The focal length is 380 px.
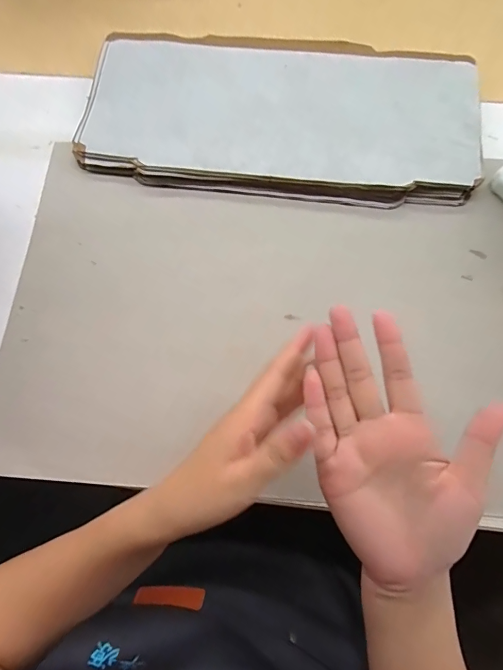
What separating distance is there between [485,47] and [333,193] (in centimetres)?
29.4

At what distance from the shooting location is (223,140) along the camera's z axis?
1.331 feet

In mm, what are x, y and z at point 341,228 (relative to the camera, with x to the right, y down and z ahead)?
(97, -115, 405)

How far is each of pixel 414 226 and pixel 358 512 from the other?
11.61 inches

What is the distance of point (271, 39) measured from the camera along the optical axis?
17.97 inches

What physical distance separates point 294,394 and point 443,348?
0.199 metres

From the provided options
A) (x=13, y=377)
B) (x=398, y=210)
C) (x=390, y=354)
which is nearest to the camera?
(x=390, y=354)

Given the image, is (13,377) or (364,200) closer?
(13,377)

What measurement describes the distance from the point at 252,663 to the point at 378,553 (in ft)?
0.481

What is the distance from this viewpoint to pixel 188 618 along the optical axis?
11.98 inches

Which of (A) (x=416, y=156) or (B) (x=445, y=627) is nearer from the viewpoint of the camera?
(B) (x=445, y=627)

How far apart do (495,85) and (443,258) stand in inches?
10.16

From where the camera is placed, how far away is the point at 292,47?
45.2 cm

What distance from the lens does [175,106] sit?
1.372 ft

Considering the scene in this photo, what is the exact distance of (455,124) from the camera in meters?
0.399

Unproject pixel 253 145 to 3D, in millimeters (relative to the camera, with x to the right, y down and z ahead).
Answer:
(2, -202, 402)

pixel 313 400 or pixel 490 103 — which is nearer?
pixel 313 400

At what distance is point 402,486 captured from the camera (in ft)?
0.770

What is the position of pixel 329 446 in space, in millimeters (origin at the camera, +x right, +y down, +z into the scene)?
(50, 72, 241)

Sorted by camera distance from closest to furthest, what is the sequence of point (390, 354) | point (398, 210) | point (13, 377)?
point (390, 354) < point (13, 377) < point (398, 210)

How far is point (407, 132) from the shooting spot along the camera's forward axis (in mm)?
394

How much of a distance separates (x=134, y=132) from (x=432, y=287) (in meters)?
0.368

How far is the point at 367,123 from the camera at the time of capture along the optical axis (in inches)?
15.81
